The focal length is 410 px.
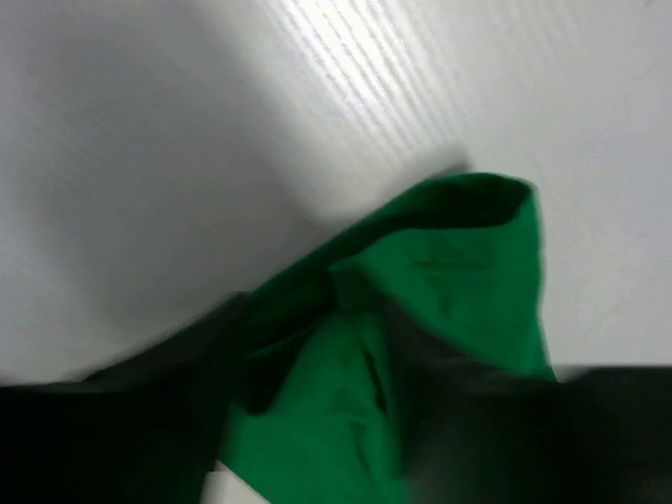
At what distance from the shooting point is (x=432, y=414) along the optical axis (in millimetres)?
65

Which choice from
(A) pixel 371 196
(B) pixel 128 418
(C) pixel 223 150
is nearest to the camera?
(B) pixel 128 418

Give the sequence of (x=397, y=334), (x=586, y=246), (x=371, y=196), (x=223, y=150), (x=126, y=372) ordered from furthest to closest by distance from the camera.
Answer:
(x=586, y=246)
(x=371, y=196)
(x=223, y=150)
(x=397, y=334)
(x=126, y=372)

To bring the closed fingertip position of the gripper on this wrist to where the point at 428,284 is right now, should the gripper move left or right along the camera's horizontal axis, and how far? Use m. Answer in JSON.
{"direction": "right", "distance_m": 0.044}

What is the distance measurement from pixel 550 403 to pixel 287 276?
0.14m

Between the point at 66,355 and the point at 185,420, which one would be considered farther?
the point at 66,355

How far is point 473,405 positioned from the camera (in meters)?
0.04

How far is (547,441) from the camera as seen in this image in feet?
0.12

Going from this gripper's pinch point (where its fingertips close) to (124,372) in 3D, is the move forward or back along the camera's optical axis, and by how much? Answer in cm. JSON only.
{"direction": "back", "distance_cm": 7.2}

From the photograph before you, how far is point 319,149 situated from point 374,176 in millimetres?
24

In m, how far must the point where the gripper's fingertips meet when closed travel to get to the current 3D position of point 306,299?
0.02

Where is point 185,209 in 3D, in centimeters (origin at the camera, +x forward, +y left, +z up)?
(14.7, 5.1, 1.7)

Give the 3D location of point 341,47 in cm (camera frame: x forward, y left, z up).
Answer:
(13.0, -0.4, 6.6)

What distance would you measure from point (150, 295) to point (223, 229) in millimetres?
41

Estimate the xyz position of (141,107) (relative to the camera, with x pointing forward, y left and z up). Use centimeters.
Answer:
(12.8, 5.8, 4.6)

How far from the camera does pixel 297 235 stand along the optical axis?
161 millimetres

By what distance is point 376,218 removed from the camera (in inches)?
6.34

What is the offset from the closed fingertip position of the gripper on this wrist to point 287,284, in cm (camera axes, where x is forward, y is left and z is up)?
(1.6, 1.1, 0.6)

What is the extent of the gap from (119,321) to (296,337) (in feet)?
0.23

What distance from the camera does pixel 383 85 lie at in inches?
5.48

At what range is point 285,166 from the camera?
0.481ft

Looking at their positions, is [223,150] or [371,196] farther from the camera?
[371,196]

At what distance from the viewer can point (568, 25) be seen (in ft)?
0.46

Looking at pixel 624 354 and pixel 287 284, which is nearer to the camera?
pixel 287 284

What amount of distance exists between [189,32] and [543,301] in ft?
0.65

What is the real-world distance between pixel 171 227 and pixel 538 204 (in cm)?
15.1

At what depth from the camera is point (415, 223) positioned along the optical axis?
0.16 metres
